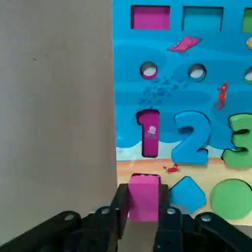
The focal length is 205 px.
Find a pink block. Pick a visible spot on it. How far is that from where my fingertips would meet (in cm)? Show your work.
Where the fingertips would meet: at (144, 194), depth: about 15.6 cm
Pink block: at (144, 197), depth: about 14.5 cm
Forward = object depth - fingertip depth = 14.5 - 15.6 = -1.1 cm
Right of the fingertips: about 0.0 cm
Down from the fingertips: about -0.2 cm
Total distance = sqrt(forward^2 + right^2 + down^2) = sqrt((-1.1)^2 + 0.0^2 + (-0.2)^2) = 1.1 cm
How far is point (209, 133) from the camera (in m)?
0.138
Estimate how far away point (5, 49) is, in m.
0.145
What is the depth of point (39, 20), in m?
0.138
